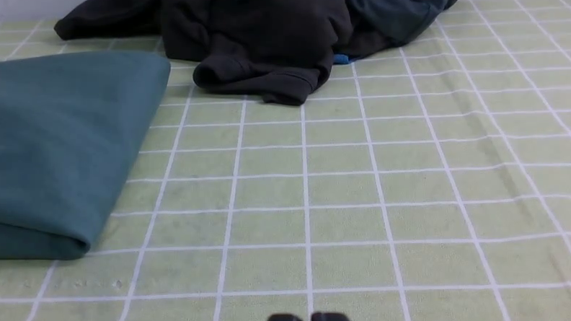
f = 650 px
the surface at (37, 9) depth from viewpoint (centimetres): 75.9
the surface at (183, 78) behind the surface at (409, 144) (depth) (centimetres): 11.3
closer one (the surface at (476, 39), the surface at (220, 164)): surface at (220, 164)
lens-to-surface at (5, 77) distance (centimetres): 48.1
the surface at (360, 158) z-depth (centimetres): 46.3
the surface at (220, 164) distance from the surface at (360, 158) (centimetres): 9.9
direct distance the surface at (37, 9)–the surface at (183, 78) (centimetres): 27.3
